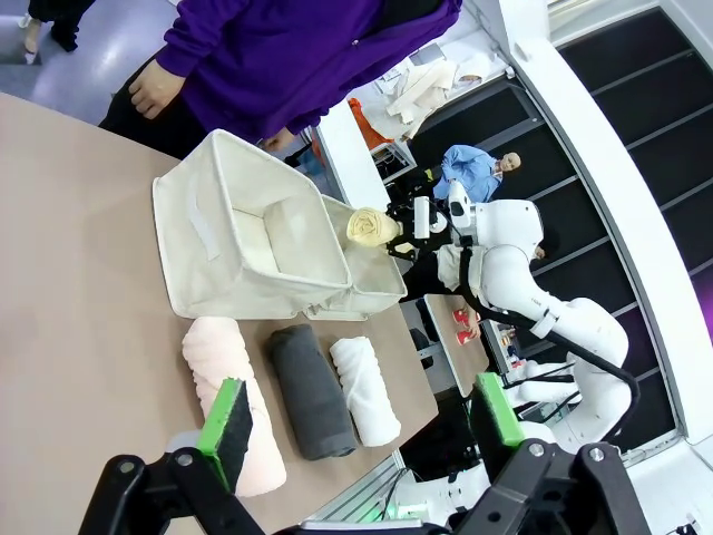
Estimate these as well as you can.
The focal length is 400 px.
<question>Where along the depth axis is the spot at (x=654, y=292), counting from the camera? Use feet. Just the number.</question>
<answer>10.9</answer>
<question>how far between the spot at (x=587, y=137) and the spot at (x=210, y=225)
Use feet. Just the number.</question>
<answer>14.5</answer>
<question>what is distance of the spot at (x=587, y=137) to the camera
Use feet. Just the number.</question>
<answer>12.1</answer>
